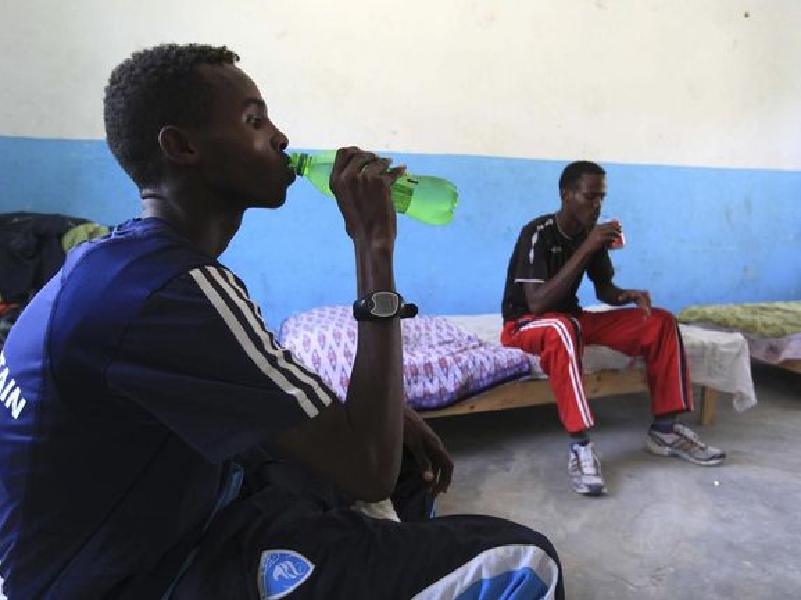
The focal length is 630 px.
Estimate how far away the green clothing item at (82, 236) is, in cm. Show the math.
Edge pixels: (62, 247), (108, 226)
True size ≈ 20.4 cm
Apparent size = √((108 − 62)² + (247 − 226)²) = 51 px
Depth = focal length × true size ÷ apparent size = 630 × 20.4 ÷ 51 = 252.0 cm
